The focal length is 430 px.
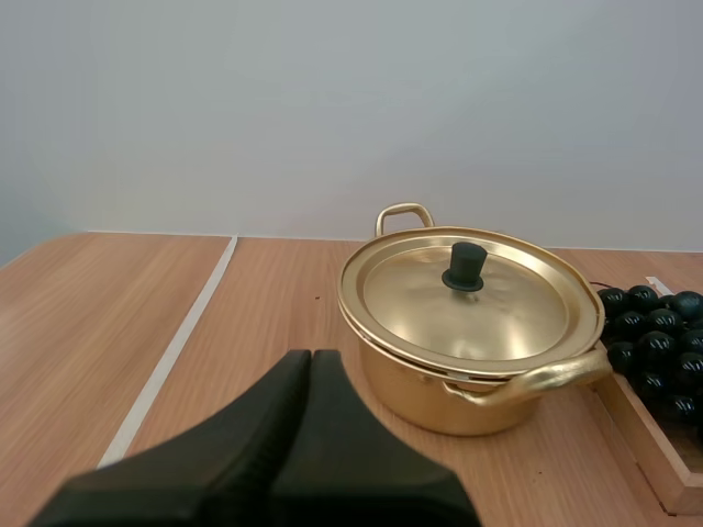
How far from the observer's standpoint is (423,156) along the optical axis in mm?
447

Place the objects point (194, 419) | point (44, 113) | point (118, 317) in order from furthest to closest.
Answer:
point (44, 113)
point (118, 317)
point (194, 419)

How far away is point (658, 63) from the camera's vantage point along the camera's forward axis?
39.3cm

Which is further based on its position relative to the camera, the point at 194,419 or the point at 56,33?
the point at 56,33

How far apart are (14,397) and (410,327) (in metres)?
0.272

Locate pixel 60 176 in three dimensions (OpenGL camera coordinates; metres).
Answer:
(-0.330, 0.095, -0.467)

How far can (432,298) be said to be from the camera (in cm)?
27.2

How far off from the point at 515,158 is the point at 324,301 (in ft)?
0.814

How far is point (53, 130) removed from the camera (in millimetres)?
440

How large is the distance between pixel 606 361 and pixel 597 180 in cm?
32.0

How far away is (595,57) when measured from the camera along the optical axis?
39.2cm

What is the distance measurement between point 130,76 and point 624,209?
0.535 metres

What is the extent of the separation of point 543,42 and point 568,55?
2.8 cm

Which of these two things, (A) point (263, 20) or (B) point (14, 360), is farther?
(A) point (263, 20)

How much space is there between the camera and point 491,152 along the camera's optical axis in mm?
442

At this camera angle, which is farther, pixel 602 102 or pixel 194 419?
pixel 602 102

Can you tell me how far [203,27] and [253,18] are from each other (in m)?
0.047

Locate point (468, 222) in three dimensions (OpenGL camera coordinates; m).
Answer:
(0.124, 0.046, -0.486)

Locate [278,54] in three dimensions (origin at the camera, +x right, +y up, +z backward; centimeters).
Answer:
(-7.6, 19.5, -39.8)

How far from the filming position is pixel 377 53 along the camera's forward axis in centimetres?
39.6

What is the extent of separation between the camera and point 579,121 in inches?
16.64

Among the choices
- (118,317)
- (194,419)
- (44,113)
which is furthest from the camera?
(44,113)

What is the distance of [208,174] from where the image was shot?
46.3 centimetres
